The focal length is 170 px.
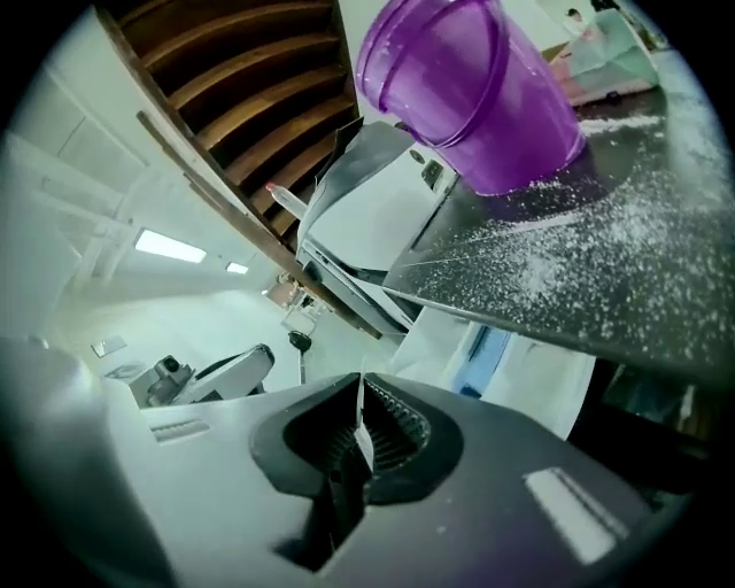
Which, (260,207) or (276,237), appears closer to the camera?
(260,207)

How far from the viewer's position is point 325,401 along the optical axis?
72 millimetres

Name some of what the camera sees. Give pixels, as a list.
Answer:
- white powder [562,248]

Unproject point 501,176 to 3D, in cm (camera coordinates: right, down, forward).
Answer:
(11.3, -9.3, 10.7)

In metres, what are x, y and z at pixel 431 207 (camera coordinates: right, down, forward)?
(0.162, -0.198, 0.385)

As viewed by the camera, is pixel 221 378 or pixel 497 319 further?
pixel 221 378

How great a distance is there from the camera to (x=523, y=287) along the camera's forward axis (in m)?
0.064

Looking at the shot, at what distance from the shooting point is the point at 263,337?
2975mm

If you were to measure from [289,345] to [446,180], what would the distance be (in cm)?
385.9

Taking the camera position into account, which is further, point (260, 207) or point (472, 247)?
point (260, 207)

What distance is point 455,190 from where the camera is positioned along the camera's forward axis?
0.212 metres

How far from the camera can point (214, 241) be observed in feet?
7.655

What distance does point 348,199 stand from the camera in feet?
1.214

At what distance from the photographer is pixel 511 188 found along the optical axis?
0.354 ft

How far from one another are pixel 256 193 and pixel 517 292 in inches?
56.40

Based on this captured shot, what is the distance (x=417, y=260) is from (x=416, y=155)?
1.383ft

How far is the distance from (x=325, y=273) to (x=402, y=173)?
0.452 meters

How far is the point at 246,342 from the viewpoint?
2441mm
